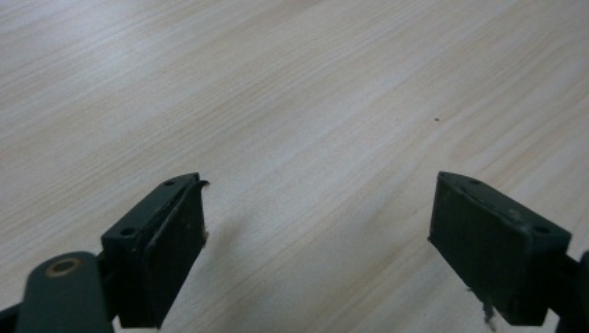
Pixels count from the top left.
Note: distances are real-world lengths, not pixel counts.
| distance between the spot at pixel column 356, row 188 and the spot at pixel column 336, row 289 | 0.04m |
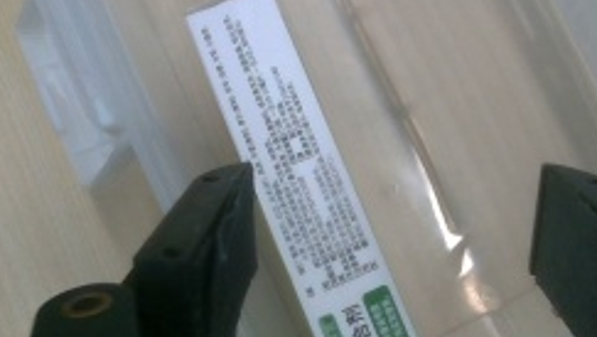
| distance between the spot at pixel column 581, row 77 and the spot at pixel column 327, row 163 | 0.17m |
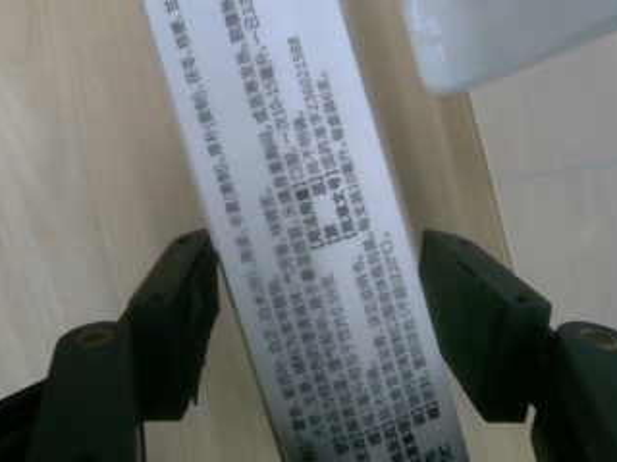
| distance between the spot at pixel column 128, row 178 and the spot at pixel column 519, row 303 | 0.13m |
